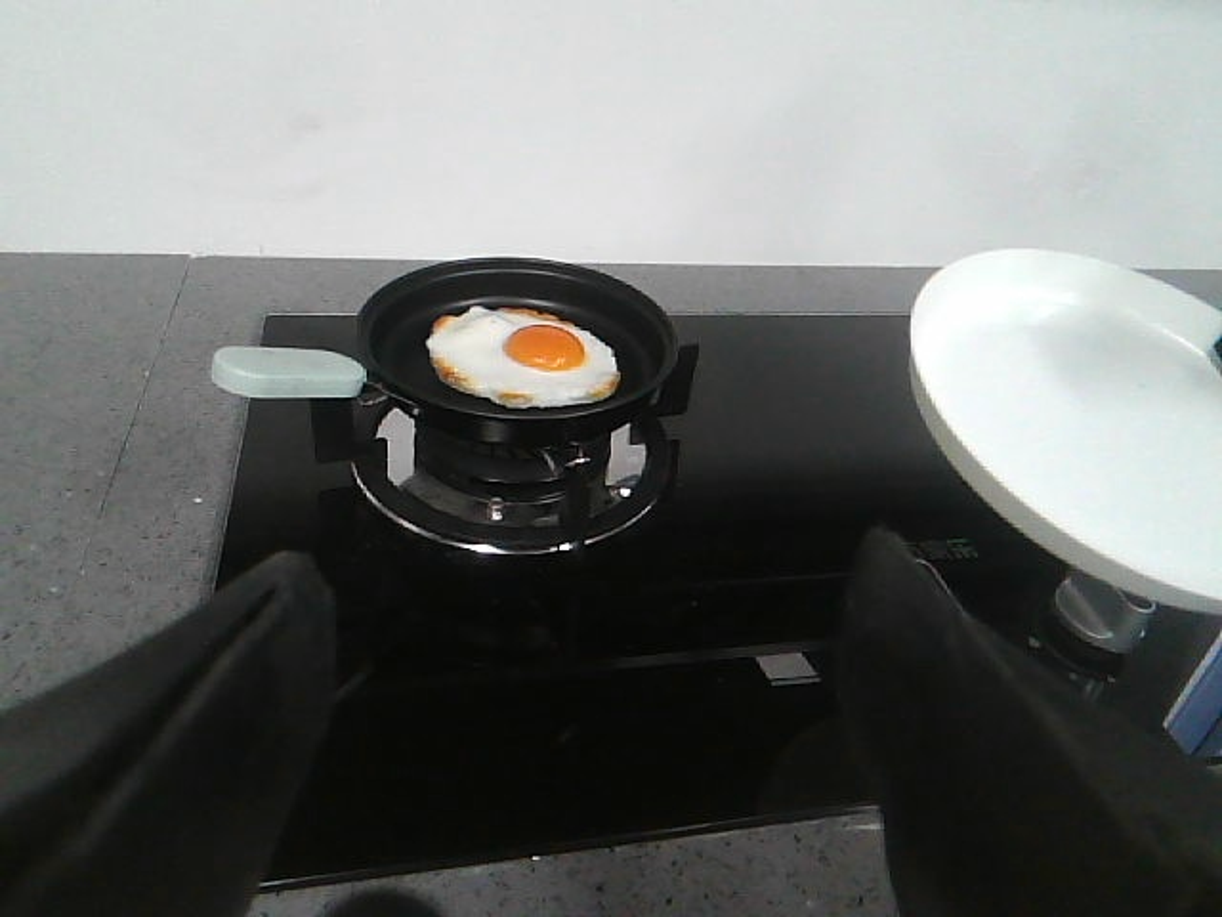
| the pan handle at (243, 371) long side (cm) | 6.1 |
| Euclidean distance the pan handle at (243, 371) to the egg at (520, 358) (cm) | 15.0 |
